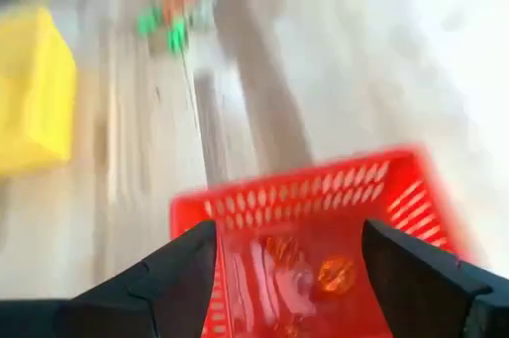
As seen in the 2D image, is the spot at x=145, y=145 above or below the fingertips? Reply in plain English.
In the 2D image, the spot at x=145, y=145 is above the fingertips.
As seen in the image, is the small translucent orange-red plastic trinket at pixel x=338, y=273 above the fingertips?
No.
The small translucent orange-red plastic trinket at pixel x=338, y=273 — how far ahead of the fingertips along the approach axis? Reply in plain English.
Approximately 8.6 cm.
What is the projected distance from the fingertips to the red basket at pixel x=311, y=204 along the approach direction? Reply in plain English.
Approximately 10.8 cm.
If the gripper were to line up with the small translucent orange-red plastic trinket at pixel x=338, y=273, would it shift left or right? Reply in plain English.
Should be right.
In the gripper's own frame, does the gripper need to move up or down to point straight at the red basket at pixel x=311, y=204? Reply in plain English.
The gripper should go down.
